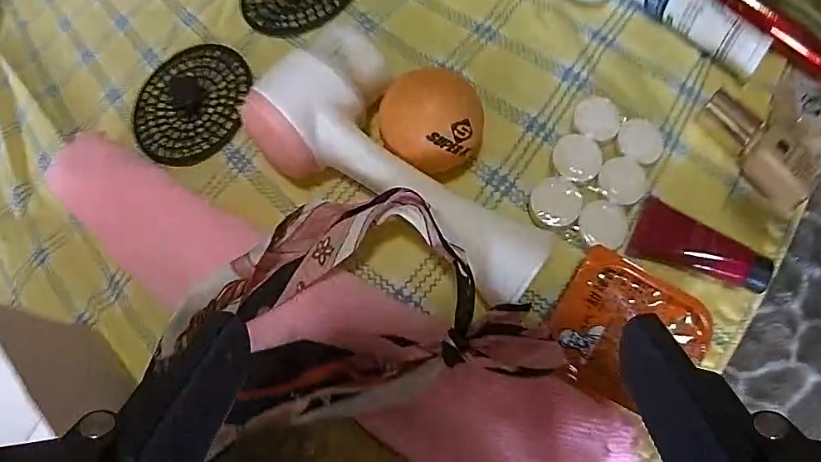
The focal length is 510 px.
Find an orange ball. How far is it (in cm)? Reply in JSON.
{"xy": [431, 125], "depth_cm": 17.2}
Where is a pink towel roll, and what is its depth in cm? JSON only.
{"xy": [163, 219], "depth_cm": 17.8}
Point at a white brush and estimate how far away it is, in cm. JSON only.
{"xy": [346, 136], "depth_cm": 17.8}
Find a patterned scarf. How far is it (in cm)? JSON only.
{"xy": [313, 261], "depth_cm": 16.6}
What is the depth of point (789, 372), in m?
0.155
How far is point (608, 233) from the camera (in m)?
0.181
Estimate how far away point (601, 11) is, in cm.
22.6
